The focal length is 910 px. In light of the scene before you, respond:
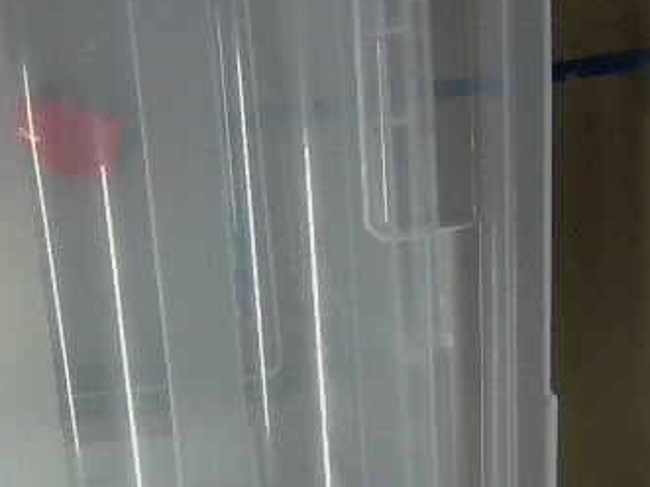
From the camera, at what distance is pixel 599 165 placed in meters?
0.47

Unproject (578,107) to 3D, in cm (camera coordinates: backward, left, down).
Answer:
(-46.8, -12.3, -6.7)

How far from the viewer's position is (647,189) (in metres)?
0.48

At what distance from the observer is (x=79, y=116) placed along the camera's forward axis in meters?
0.36

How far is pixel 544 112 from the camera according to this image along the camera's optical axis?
28.4cm

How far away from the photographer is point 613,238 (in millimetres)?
483

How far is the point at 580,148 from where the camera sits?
472 mm

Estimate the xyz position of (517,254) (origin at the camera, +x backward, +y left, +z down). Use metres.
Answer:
(-0.293, -0.059, 0.004)

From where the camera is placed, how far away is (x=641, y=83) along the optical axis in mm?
469

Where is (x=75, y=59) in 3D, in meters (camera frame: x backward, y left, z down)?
(-0.360, 0.100, -0.074)

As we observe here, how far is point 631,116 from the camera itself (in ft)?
1.55

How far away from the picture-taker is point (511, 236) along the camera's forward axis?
29.3 centimetres
